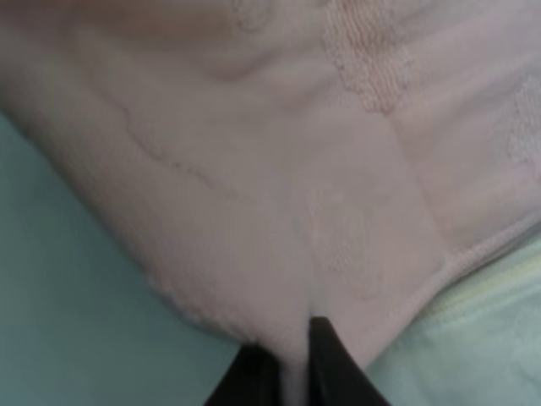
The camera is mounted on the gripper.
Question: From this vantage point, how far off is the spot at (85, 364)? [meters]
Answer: 0.185 meters

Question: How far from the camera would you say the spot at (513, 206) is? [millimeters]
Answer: 192 millimeters

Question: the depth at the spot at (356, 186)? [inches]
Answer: 7.2 inches

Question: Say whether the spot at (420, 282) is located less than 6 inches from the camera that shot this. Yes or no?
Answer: No

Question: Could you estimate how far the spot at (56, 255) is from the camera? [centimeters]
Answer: 17.5 centimeters

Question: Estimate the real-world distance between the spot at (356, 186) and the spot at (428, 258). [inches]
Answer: 1.5 inches

